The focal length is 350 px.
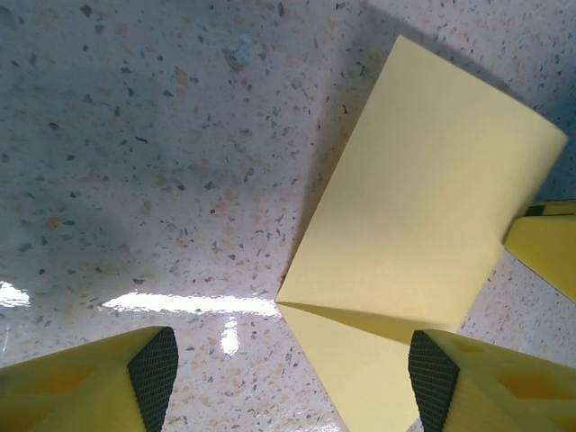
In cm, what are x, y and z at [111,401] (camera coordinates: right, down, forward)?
(-3.2, 3.3, 6.2)

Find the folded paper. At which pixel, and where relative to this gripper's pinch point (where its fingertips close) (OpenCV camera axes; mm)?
[423,207], offset (48, -37, 35)

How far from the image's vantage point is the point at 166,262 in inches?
4.45

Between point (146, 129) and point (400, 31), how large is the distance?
9.8cm

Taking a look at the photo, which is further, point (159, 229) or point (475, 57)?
point (475, 57)

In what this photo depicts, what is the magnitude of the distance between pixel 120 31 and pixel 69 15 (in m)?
0.011

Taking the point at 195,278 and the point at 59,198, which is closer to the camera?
the point at 59,198

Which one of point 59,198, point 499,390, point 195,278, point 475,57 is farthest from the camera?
point 475,57

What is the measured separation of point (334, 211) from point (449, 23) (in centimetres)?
8.9

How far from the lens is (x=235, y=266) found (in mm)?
125

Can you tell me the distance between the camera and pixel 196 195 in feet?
0.367

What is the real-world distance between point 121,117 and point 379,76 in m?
0.088

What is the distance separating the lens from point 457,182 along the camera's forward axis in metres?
0.127

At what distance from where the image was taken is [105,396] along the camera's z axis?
0.060m

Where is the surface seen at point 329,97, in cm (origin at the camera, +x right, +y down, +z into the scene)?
(1.5, -4.2, 12.3)

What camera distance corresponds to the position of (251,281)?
0.129 m

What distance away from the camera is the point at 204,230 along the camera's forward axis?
4.57 inches

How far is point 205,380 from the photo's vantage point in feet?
0.432
